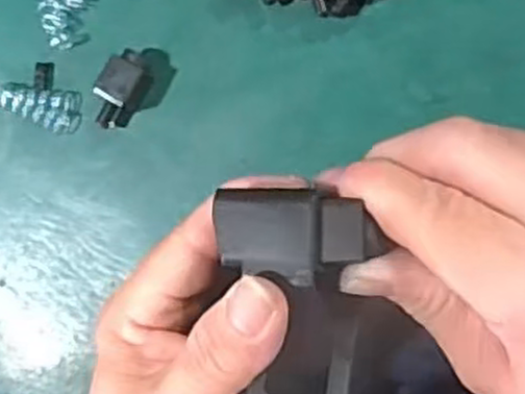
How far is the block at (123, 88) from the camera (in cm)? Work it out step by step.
Opposite edges: (143, 52), (101, 127)
True size ≈ 4.1 cm
Size in the image = √((143 − 101)² + (127 − 52)²) = 86 px
Focal length ≈ 780 px
Distance = focal length × true size / size in the image = 780 × 4.1 / 86 = 37.2 cm
